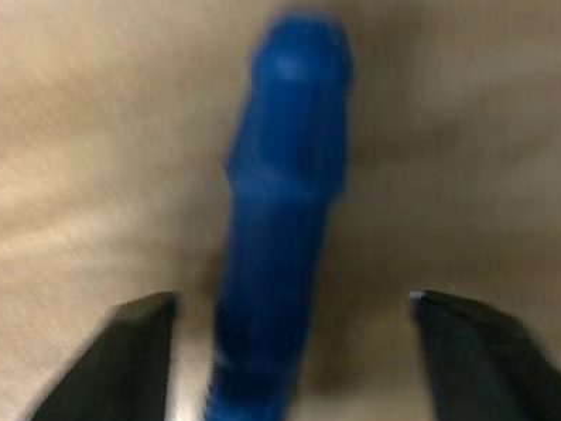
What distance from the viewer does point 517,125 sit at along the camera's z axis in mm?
124

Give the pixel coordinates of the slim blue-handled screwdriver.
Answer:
(287, 177)

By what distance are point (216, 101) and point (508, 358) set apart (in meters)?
0.07

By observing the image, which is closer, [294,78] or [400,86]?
[294,78]

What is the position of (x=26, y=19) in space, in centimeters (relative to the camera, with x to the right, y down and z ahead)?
(-5.3, -4.0, 11.6)

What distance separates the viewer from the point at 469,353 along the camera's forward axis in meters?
0.08

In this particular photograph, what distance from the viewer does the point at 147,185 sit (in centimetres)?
11.7

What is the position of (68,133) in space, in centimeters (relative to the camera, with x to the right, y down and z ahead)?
(-4.4, -1.6, 11.6)

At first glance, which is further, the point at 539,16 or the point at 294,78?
the point at 539,16

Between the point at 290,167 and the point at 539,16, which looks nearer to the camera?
the point at 290,167

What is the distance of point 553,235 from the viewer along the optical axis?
123 mm

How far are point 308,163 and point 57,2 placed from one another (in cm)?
6.4

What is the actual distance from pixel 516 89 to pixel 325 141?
0.165 ft

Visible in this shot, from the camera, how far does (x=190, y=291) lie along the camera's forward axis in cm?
11.8

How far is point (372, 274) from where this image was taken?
120 mm

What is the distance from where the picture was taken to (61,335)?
0.387ft

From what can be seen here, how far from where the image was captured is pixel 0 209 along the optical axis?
0.12 metres
